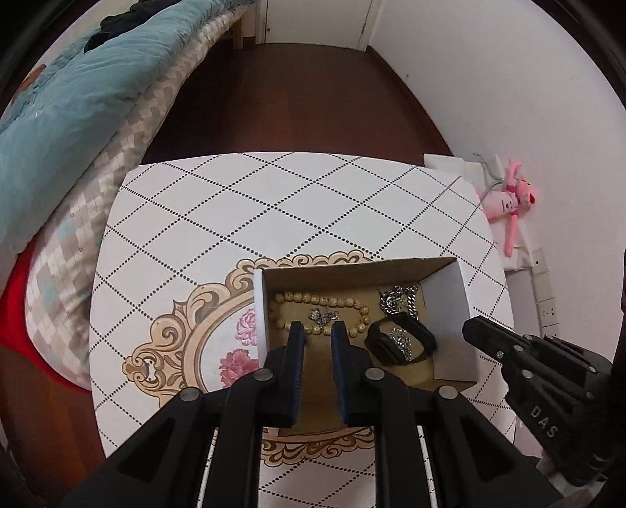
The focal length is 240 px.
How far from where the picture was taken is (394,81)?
1209mm

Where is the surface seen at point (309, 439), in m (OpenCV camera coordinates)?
(-0.005, 0.164, 0.185)

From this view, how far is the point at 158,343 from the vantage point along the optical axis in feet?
0.631

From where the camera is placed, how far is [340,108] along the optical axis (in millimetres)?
1014

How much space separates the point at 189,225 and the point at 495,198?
0.818 meters

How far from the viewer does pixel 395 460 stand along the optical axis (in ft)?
0.134

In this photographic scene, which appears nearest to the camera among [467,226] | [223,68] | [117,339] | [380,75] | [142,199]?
[117,339]

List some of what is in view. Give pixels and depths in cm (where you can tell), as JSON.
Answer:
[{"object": "black band", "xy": [399, 340]}, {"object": "teal quilt", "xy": [71, 98]}, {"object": "silver chain", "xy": [397, 299]}, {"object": "wooden bead bracelet", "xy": [344, 303]}, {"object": "pink plush toy", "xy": [513, 195], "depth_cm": 55.2}, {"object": "open cardboard box", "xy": [450, 297], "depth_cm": 20.2}]

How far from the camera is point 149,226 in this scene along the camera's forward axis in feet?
0.752

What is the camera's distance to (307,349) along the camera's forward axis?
213mm

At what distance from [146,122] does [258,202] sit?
0.324m

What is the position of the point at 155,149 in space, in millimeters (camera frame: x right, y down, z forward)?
(-692, -504, 781)

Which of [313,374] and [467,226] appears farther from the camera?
[467,226]

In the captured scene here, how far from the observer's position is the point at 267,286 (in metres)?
0.196

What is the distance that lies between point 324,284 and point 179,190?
209 mm

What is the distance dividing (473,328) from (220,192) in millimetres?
283

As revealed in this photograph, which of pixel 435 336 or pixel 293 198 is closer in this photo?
pixel 435 336

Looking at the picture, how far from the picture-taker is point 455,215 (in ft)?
0.987
